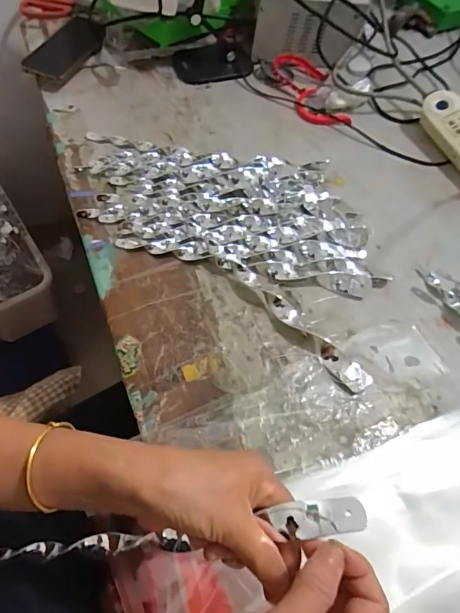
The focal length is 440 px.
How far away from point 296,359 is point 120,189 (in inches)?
12.35

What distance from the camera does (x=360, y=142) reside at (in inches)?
25.34

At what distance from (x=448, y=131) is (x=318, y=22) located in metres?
0.25

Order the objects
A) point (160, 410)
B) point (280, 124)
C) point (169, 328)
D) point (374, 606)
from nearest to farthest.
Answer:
point (374, 606)
point (160, 410)
point (169, 328)
point (280, 124)

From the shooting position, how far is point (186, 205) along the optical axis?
1.767 feet

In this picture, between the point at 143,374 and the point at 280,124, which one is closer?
the point at 143,374

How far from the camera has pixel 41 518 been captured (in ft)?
1.09

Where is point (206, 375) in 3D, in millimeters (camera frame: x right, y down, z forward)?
(-25, 71, 451)

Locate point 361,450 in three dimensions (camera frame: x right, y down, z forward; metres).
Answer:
(0.123, 0.136, 0.425)

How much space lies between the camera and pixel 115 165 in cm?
57.8

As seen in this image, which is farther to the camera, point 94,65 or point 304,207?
point 94,65

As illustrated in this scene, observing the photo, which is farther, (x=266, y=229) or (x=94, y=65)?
(x=94, y=65)

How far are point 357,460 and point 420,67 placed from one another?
0.65m

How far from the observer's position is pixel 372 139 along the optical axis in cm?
65.1

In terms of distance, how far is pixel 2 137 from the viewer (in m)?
0.99

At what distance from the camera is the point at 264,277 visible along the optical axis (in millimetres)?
511

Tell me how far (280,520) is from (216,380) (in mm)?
179

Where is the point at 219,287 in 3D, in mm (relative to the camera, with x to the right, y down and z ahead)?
(-13, -21, 508)

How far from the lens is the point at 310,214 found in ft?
1.76

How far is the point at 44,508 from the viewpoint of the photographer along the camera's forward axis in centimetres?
28.8

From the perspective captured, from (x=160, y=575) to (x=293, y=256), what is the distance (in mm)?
345

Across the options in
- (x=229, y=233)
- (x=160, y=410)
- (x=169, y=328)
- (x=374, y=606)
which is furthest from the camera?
(x=229, y=233)

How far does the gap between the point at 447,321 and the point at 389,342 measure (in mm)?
76
